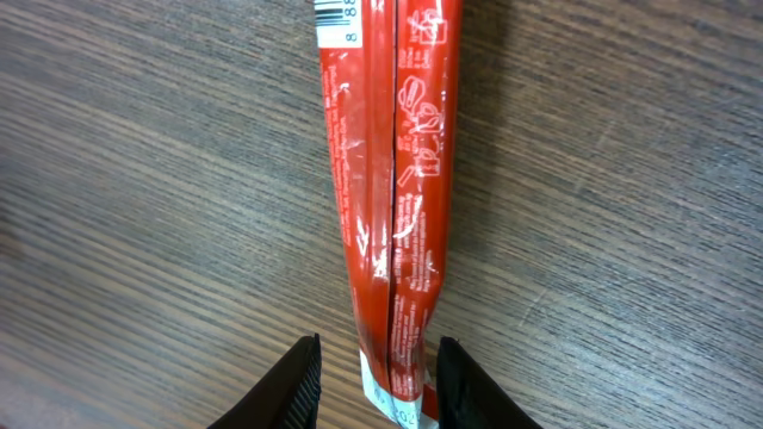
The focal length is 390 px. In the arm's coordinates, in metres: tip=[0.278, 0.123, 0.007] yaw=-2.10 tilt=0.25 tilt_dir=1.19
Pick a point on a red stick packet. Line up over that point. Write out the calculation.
Red stick packet: pixel (388, 41)
Where the gripper would land: (376, 355)
Error right in the image ~ 0.000 m
Error up in the image ~ 0.071 m
Image right, in the arm's axes = (cos(yaw), sin(yaw)) = (cos(-2.10), sin(-2.10)) = (-0.505, -0.863)
Image up, in the arm's axes = (-sin(yaw), cos(yaw)) = (0.863, -0.505)
Move = error right * image right + error up * image up = 0.000 * (-0.505, -0.863) + 0.071 * (0.863, -0.505) = (0.061, -0.036) m
New position = tip + move = (0.278, 0.123) + (0.061, -0.036) = (0.339, 0.087) m
Distance to move = sqrt(0.061**2 + (-0.036)**2) = 0.071 m
Lined up before moving (within 0.02 m)? 0.071 >= 0.02, so no
